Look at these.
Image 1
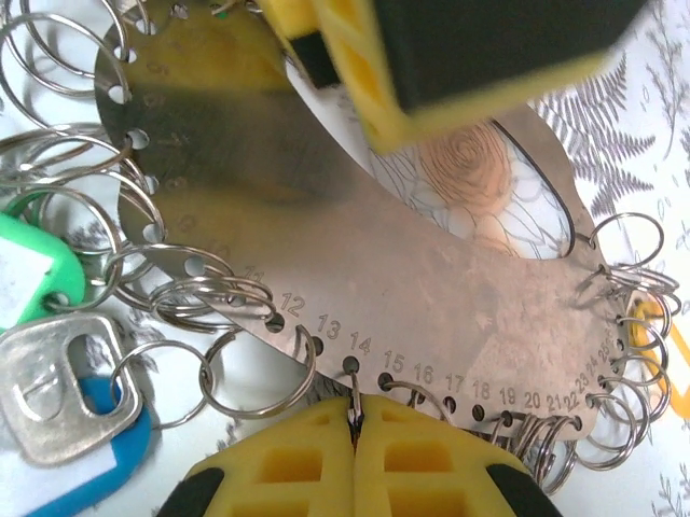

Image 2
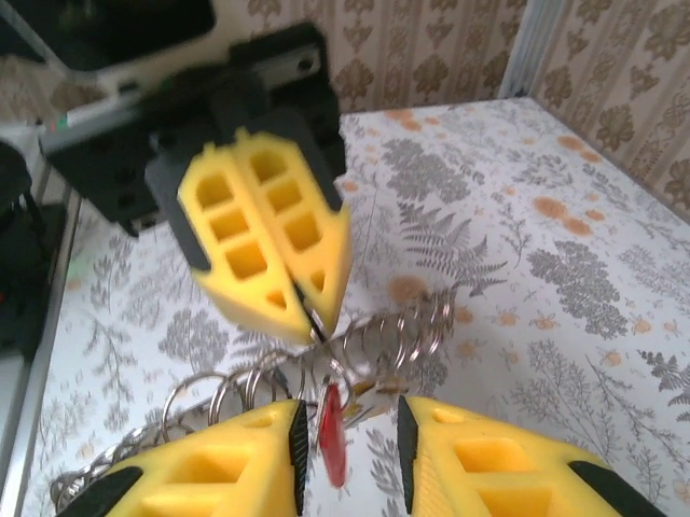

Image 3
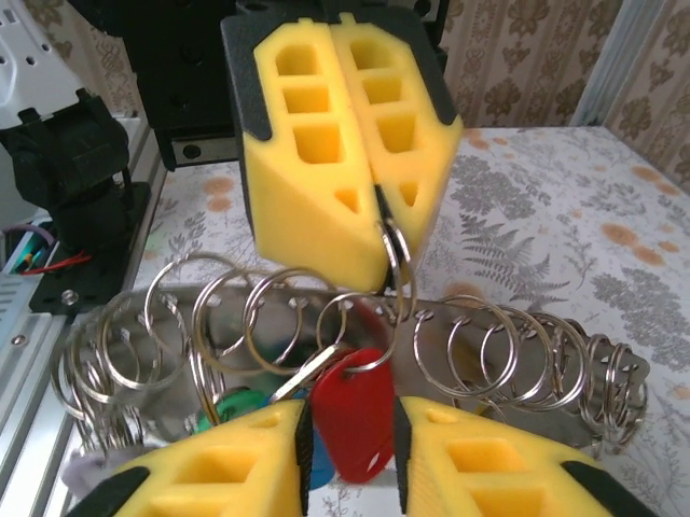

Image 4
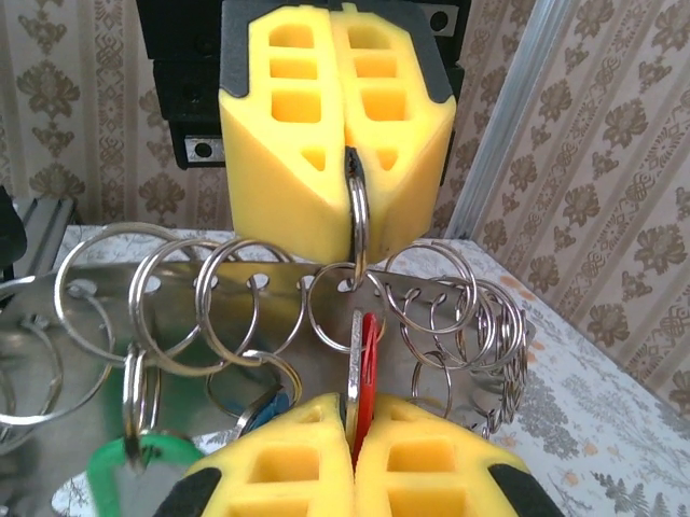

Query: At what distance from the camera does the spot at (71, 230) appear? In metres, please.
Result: 0.562
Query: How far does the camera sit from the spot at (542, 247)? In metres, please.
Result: 0.758
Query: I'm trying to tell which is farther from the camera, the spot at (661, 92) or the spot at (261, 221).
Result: spot at (661, 92)
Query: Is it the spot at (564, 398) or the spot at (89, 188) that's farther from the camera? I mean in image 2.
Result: spot at (564, 398)
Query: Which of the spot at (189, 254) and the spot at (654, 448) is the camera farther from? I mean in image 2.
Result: spot at (654, 448)
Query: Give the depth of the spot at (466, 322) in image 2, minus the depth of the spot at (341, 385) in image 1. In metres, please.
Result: 0.297
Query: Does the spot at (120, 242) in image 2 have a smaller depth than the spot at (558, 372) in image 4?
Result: Yes
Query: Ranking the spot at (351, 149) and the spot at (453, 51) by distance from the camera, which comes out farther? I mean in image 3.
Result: spot at (453, 51)
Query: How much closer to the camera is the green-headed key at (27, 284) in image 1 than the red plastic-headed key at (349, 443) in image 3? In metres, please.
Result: 0.033
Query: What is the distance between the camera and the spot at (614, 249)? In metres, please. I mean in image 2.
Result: 0.477
